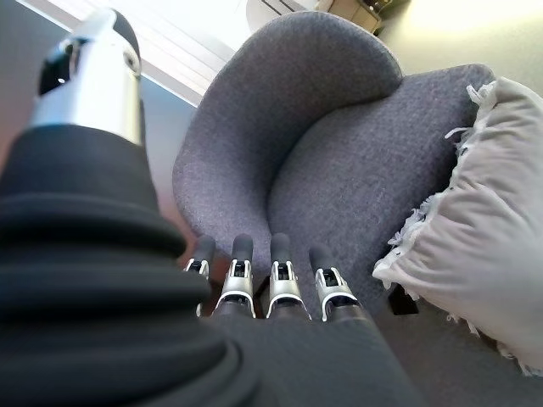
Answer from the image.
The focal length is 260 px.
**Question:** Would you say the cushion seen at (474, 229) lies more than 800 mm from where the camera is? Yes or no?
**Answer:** no

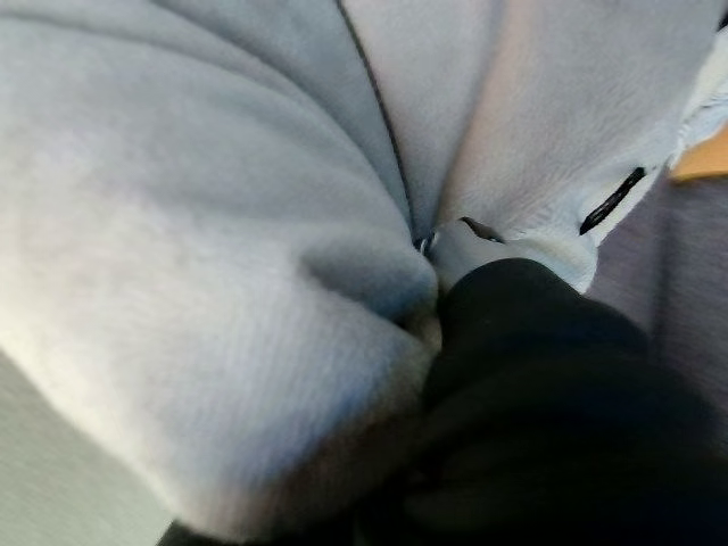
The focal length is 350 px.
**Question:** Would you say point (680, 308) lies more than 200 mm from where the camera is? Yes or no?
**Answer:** yes

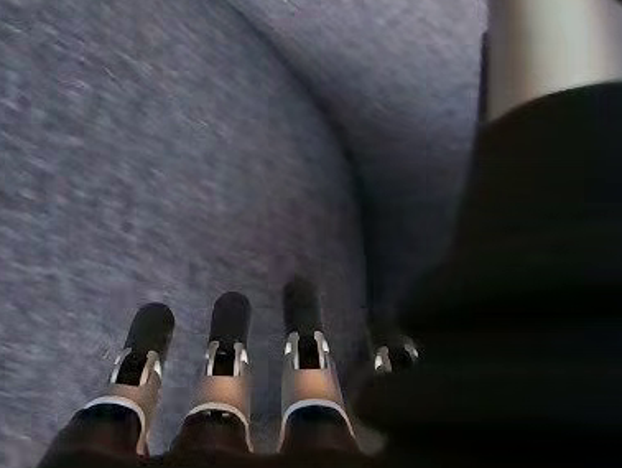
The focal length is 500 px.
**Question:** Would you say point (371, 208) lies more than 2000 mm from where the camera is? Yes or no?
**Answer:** no

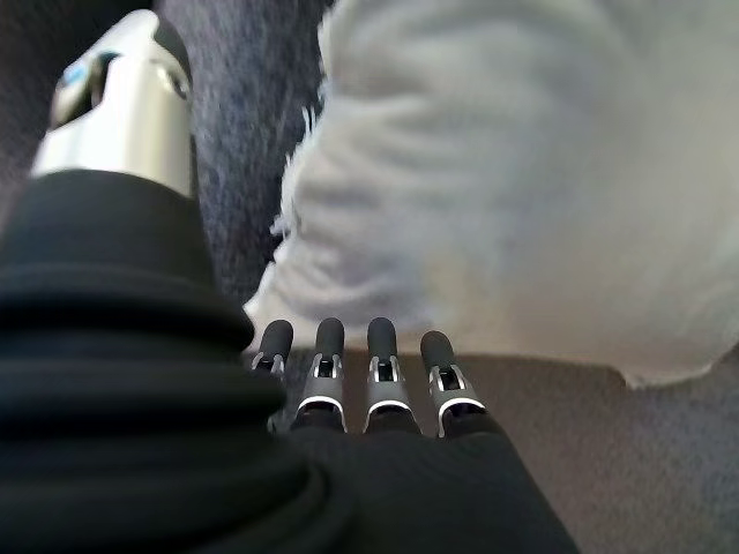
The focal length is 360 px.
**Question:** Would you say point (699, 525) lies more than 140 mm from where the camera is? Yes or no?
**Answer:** yes

